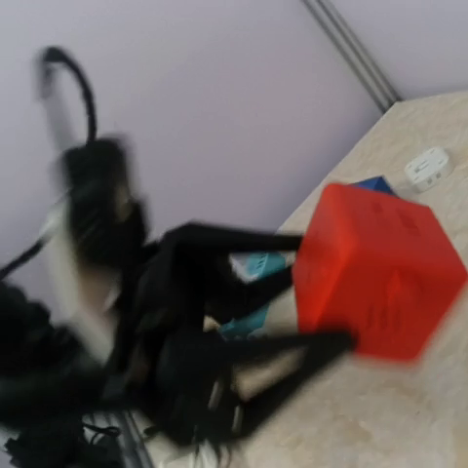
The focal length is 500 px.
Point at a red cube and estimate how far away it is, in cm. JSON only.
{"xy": [380, 272], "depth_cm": 20.3}
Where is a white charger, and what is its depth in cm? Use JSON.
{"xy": [432, 166], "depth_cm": 62.1}
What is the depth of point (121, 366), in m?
0.20
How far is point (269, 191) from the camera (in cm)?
87.4
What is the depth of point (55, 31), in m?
0.67
